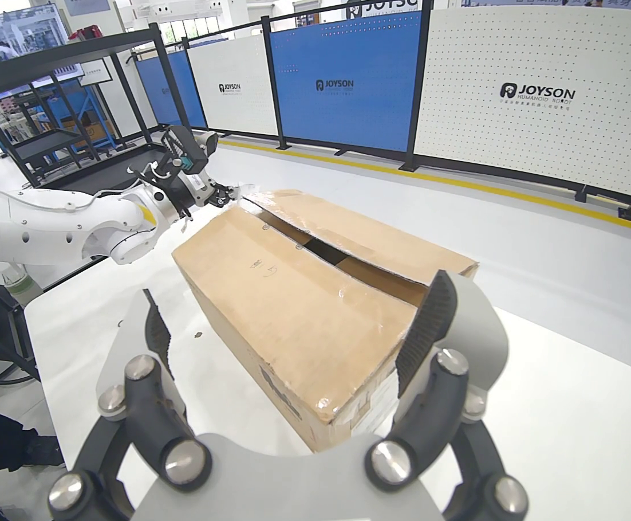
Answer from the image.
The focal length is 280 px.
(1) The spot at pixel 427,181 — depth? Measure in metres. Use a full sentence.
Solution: The photo places the spot at pixel 427,181 at a depth of 2.23 m.
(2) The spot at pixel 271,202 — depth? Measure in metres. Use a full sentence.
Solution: The photo places the spot at pixel 271,202 at a depth of 0.41 m.
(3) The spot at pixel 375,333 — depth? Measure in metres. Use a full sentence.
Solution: The photo places the spot at pixel 375,333 at a depth of 0.24 m.
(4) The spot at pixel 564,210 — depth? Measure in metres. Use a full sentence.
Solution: The photo places the spot at pixel 564,210 at a depth of 1.79 m.
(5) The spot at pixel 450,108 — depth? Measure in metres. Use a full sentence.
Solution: The photo places the spot at pixel 450,108 at a depth of 2.04 m.
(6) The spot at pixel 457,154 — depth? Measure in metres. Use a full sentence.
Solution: The photo places the spot at pixel 457,154 at a depth of 2.20 m.
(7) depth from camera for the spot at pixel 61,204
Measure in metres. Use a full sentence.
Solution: Along the camera's viewing axis, the spot at pixel 61,204 is 0.35 m out.
